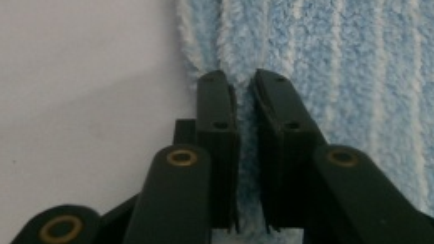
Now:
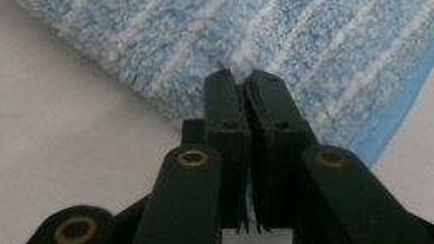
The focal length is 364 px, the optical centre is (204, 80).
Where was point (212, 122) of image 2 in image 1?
on the gripper
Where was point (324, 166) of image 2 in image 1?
on the gripper
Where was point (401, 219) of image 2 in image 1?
on the gripper
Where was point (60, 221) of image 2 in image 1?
on the gripper
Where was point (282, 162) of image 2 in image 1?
on the gripper
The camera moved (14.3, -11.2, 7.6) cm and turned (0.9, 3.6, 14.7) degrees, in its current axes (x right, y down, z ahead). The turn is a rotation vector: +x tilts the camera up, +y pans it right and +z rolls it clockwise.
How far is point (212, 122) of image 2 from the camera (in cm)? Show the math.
Match in image 1: it moves with the camera, so can't triangulate
Depth ≈ 7.4 cm
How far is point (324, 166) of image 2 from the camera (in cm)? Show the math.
Match in image 1: it moves with the camera, so can't triangulate
Depth ≈ 6.4 cm
